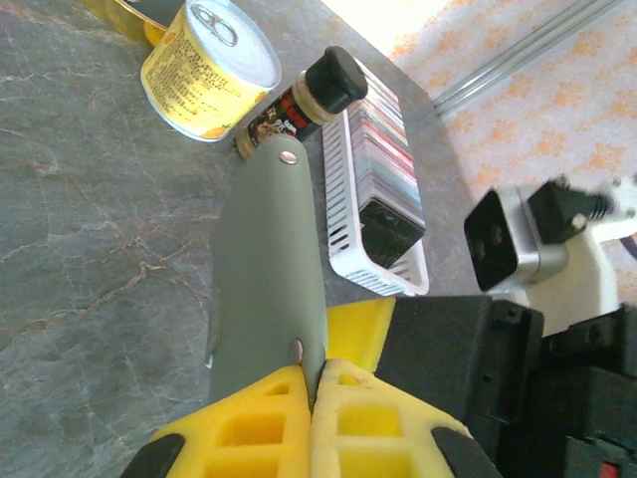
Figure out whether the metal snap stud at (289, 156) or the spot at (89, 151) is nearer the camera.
The metal snap stud at (289, 156).
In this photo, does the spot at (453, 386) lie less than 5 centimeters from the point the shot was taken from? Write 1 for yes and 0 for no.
0
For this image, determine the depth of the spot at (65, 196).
19.7 centimeters.
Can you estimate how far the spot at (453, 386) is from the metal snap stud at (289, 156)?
9.6 centimeters.
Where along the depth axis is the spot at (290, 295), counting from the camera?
11.1 centimeters.
